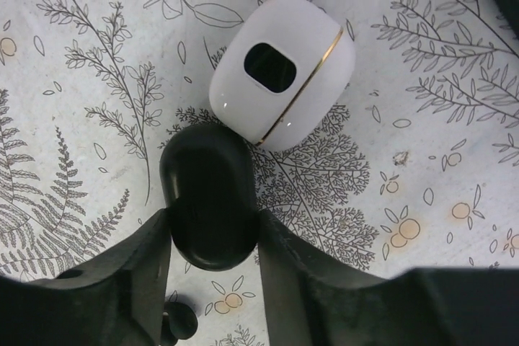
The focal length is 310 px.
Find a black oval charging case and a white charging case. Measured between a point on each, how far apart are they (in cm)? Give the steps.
Black oval charging case: at (205, 160), depth ≈ 12.4 cm
White charging case: at (284, 70), depth ≈ 10.9 cm
Offset in the image plane ≈ 4.2 cm
Depth offset = 12.4 - 10.9 = 1.5 cm
Straight-line distance = sqrt(offset in the image plane^2 + depth offset^2) = sqrt(4.2^2 + 1.5^2) = 4.5 cm
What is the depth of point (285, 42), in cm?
10.7
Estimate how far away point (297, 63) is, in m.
0.108
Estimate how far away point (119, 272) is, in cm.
7.3
